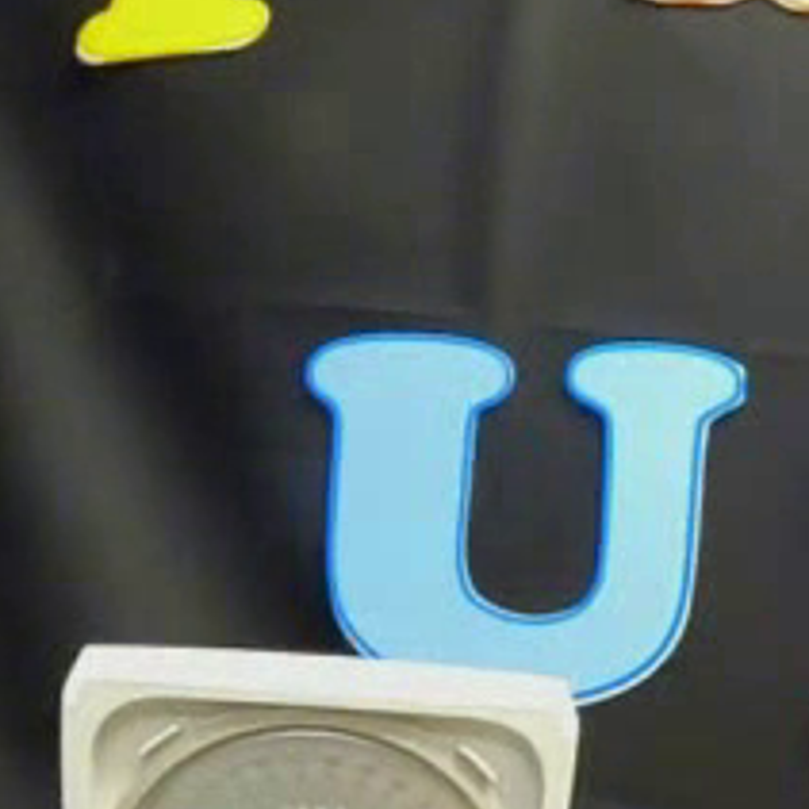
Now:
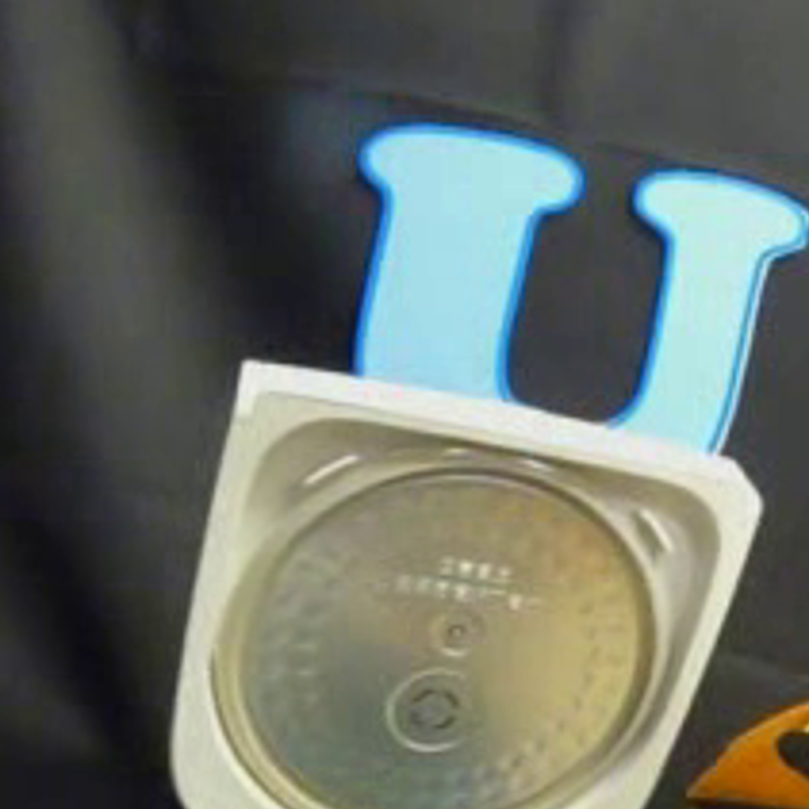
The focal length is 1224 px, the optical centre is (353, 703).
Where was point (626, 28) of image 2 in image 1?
[539, 199]
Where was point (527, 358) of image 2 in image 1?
[485, 559]
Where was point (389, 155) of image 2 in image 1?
[330, 370]
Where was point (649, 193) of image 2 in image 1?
[581, 372]
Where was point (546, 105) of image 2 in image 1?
[471, 295]
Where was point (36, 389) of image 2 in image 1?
[51, 621]
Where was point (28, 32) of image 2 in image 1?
out of view
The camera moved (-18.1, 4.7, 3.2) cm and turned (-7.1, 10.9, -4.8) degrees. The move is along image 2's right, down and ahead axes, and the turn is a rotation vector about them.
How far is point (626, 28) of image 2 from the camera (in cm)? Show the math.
In image 1: (539, 199)
Lens distortion: too large to triangulate
Depth ~ 76.6 cm
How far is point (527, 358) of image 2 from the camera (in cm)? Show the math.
In image 1: (485, 559)
Lens distortion: too large to triangulate
Depth ~ 85.1 cm
